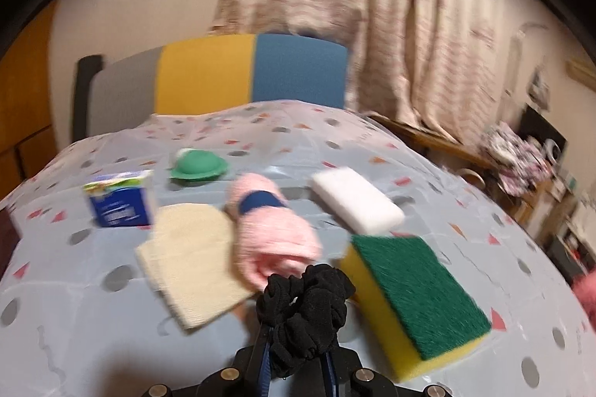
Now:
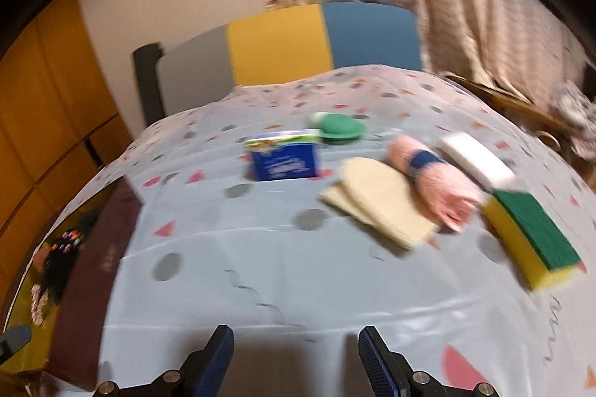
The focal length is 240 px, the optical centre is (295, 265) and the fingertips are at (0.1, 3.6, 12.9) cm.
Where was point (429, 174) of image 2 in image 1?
[245, 225]
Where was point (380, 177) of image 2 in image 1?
[199, 228]
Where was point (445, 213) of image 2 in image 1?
[260, 276]
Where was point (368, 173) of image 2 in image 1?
[187, 224]
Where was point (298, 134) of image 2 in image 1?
[128, 177]
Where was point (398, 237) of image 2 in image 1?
[178, 311]
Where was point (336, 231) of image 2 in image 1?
[133, 294]
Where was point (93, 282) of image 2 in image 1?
out of view
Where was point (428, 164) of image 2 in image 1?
[252, 211]
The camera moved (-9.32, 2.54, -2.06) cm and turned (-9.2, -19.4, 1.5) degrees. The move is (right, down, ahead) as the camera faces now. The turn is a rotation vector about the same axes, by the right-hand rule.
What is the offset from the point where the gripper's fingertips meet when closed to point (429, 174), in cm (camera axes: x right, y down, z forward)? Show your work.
In image 1: (245, 225)
Lens distortion: too large to triangulate
Estimated depth ≈ 16.5 cm
Right of the camera ≈ 11.1 cm
Down from the camera ≈ -7.5 cm
From the fingertips = (right, down, depth) − fingertips = (11.1, -7.5, 16.5) − (0.1, 3.6, 12.9) = (11.0, -11.1, 3.6) cm
Between the fingers? no
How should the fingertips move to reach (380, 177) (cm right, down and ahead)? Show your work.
In image 1: (199, 228)
Lens distortion: too large to triangulate
Estimated depth ≈ 19.9 cm
Right of the camera ≈ 7.9 cm
Down from the camera ≈ -8.1 cm
From the fingertips = (right, down, depth) − fingertips = (7.9, -8.1, 19.9) − (0.1, 3.6, 12.9) = (7.8, -11.7, 7.0) cm
Between the fingers? no
